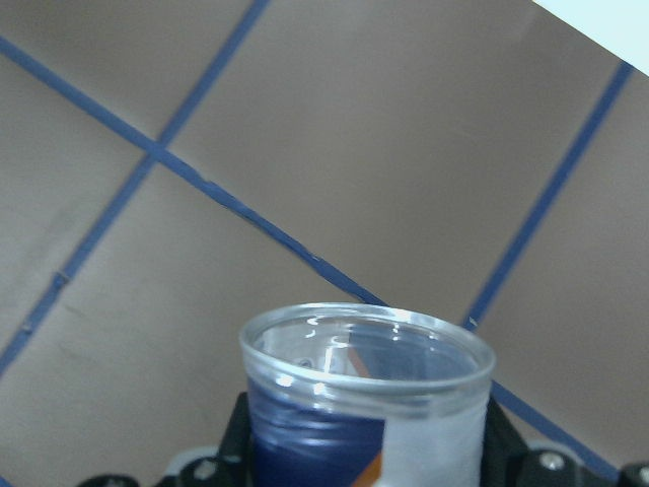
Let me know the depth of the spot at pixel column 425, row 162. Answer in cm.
Approximately 31.8 cm
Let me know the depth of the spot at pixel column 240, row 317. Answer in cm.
Approximately 31.0 cm
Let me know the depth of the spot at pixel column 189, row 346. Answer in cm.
Approximately 30.8 cm
